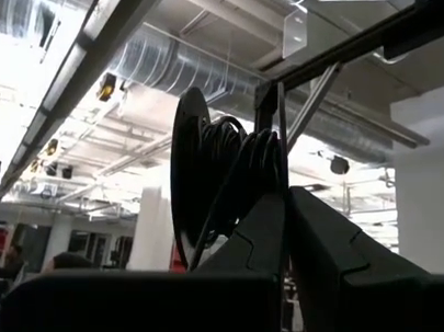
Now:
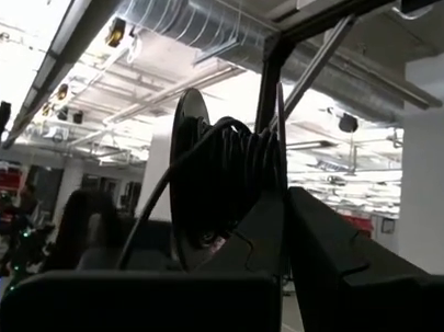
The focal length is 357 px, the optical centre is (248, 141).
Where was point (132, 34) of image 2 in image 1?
[122, 88]
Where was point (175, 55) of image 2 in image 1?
[165, 106]
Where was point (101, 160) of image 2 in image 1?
[90, 215]
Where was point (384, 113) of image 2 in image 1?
[374, 153]
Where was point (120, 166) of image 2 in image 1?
[110, 220]
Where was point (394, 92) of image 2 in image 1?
[381, 133]
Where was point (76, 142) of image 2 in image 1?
[64, 198]
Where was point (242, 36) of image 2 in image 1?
[231, 86]
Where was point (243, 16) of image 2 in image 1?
[231, 67]
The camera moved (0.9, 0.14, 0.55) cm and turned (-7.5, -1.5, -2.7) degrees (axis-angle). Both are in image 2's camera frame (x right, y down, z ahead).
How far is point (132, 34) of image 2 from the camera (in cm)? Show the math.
Match in image 1: (122, 88)
Lens distortion: small
Without the rotation = (122, 88) rotated by (7.5, 1.5, 2.7) degrees = (133, 34)
Disparity in x = 133 - 132 = 1 px, too small to triangulate
Depth ~ 337.1 cm
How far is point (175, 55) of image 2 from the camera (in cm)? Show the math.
Match in image 1: (165, 106)
Lens distortion: small
Without the rotation = (165, 106) rotated by (7.5, 1.5, 2.7) degrees = (176, 55)
Disparity in x = 176 - 175 = 1 px, too small to triangulate
Depth ~ 365.1 cm
